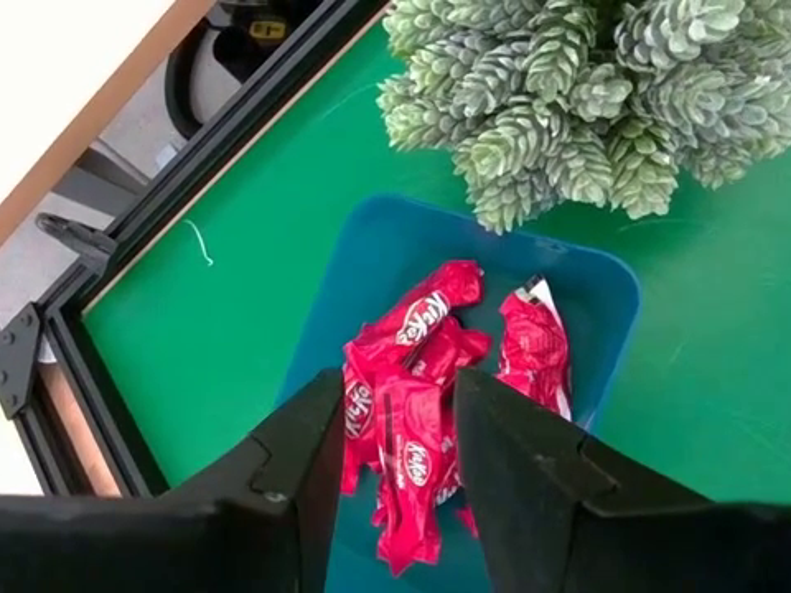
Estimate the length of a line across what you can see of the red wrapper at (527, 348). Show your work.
Physical size: about 2.9 cm
Edge pixels: (502, 350), (568, 347)
Size in the image = sqrt((568 - 502)^2 + (350 - 347)^2) = 66 px
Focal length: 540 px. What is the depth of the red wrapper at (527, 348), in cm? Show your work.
Distance = focal length * physical size / size in the image = 540 * 2.9 / 66 = 23.7 cm
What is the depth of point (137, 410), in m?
0.358
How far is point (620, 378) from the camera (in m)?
0.251
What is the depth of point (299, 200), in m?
0.335
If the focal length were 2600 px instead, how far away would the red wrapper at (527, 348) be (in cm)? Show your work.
Distance = focal length * physical size / size in the image = 2600 * 2.9 / 66 = 114.2 cm
